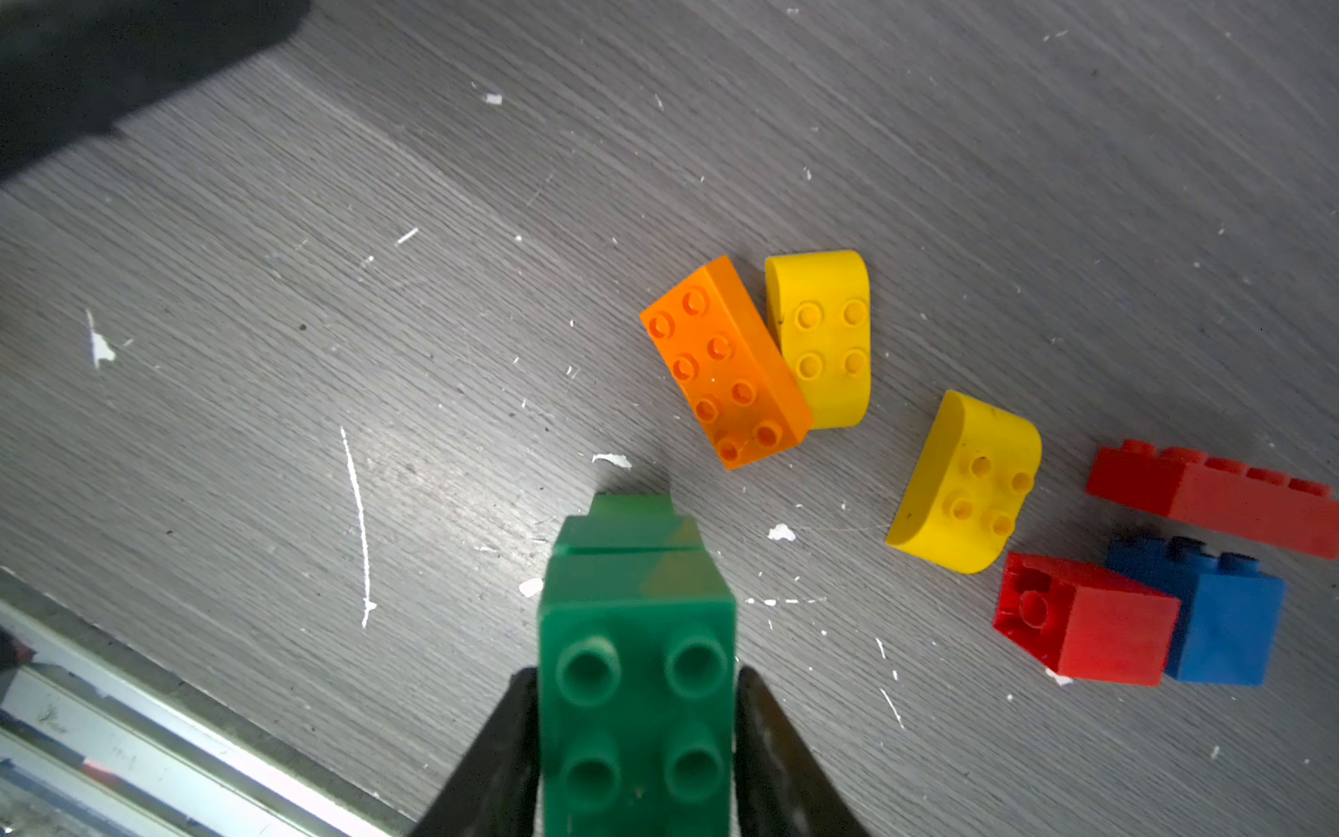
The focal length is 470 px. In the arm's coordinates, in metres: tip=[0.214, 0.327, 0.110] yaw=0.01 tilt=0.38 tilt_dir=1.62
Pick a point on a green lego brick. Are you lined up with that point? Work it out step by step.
Green lego brick: at (634, 612)
Going straight down, the gripper lands at: (648, 690)
Offset right in the image ≈ -0.002 m
Offset up in the image ≈ 0.023 m
Image right, in the arm's axes = (cos(yaw), sin(yaw)) = (cos(0.01), sin(0.01)) = (1.000, 0.010)
Image up, in the arm's axes = (-sin(yaw), cos(yaw)) = (-0.010, 1.000)
Move = offset right × image right + offset up × image up = -0.002 × (1.000, 0.010) + 0.023 × (-0.010, 1.000) = (-0.002, 0.023) m
Target = tip + move = (0.214, 0.327) + (-0.002, 0.023) = (0.212, 0.350) m
Distance to move = √((-0.002)² + 0.023²) = 0.023 m
Lined up (within 0.02 m)? 0.023 ≥ 0.02, so no
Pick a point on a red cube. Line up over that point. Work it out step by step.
Red cube: at (1095, 623)
Going straight down, the gripper lands at: (648, 690)
Offset right in the image ≈ 0.157 m
Offset up in the image ≈ -0.021 m, after correcting for the viewing angle (in raw pixels, the point is above the landing spot)
Image right, in the arm's axes = (cos(yaw), sin(yaw)) = (cos(0.01), sin(0.01)) = (1.000, 0.010)
Image up, in the arm's axes = (-sin(yaw), cos(yaw)) = (-0.010, 1.000)
Move = offset right × image right + offset up × image up = 0.157 × (1.000, 0.010) + (-0.021) × (-0.010, 1.000) = (0.157, -0.019) m
Target = tip + move = (0.214, 0.327) + (0.157, -0.019) = (0.371, 0.308) m
Distance to move = √(0.157² + (-0.019)²) = 0.158 m
Already lined up (within 0.02 m)? 0.158 ≥ 0.02, so no
